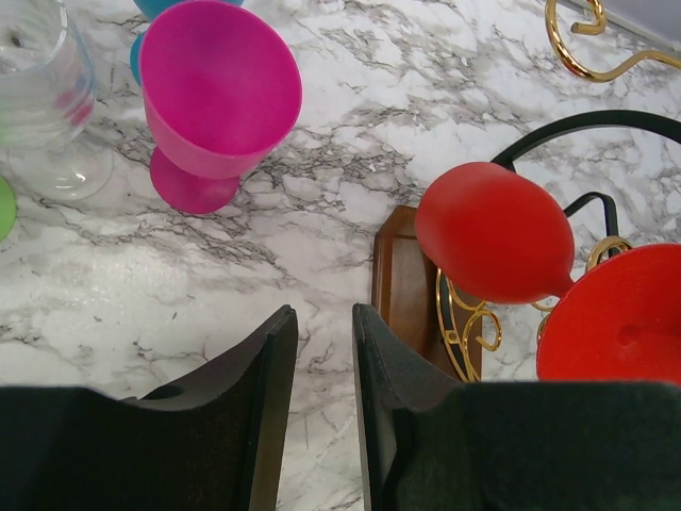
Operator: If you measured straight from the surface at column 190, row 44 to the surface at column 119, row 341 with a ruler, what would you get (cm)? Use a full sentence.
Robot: From the surface at column 190, row 44 to the surface at column 119, row 341 it is 22.4 cm.
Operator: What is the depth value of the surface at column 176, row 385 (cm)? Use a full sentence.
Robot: The camera sees the surface at column 176, row 385 at a depth of 7.9 cm.
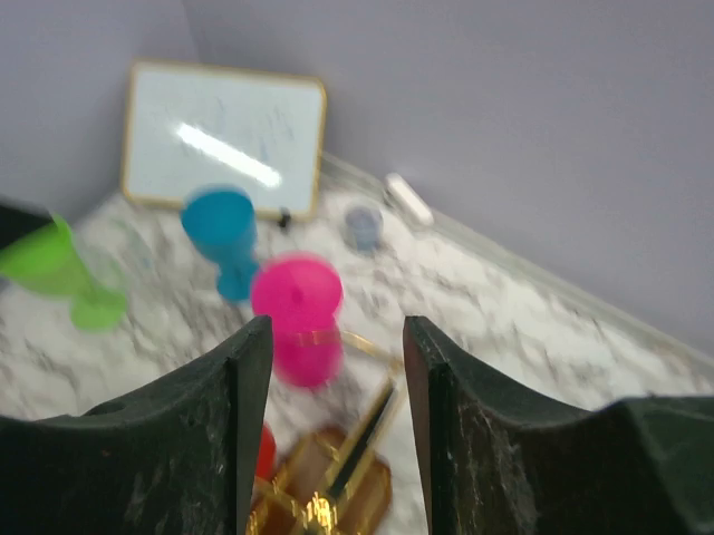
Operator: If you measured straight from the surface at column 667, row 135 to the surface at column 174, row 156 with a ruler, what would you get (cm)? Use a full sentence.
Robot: From the surface at column 667, row 135 to the surface at column 174, row 156 it is 65.1 cm.
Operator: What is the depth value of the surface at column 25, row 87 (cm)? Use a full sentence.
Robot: The camera sees the surface at column 25, row 87 at a depth of 54.8 cm.
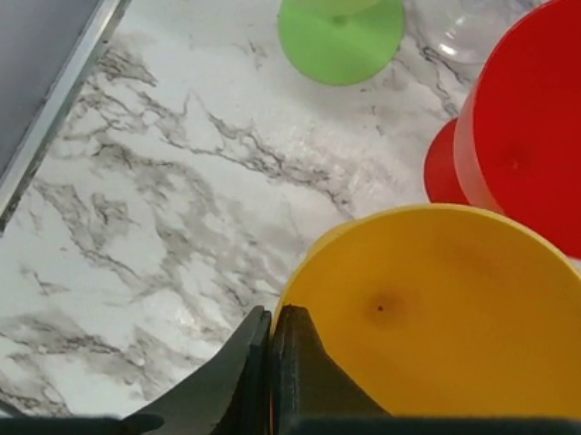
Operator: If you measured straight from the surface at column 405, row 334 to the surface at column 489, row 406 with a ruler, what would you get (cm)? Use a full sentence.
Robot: From the surface at column 405, row 334 to the surface at column 489, row 406 it is 3.3 cm.
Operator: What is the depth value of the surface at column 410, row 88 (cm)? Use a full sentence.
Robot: The camera sees the surface at column 410, row 88 at a depth of 33.4 cm.
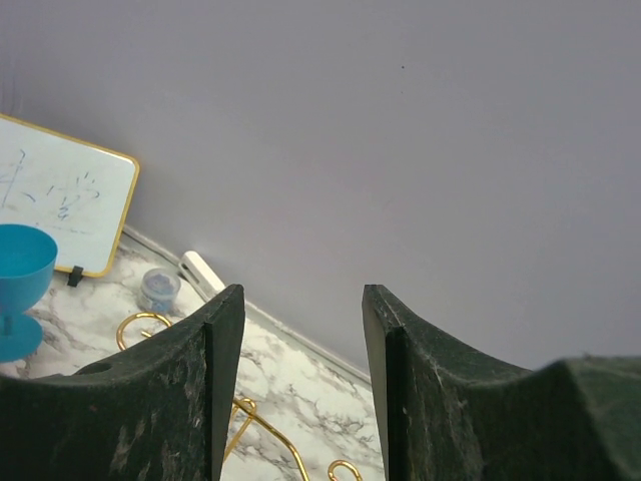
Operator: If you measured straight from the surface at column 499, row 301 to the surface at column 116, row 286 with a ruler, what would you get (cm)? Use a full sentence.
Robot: From the surface at column 499, row 301 to the surface at column 116, row 286 it is 62.6 cm.
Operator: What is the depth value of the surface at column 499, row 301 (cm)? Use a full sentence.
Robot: The camera sees the surface at column 499, row 301 at a depth of 63.6 cm.
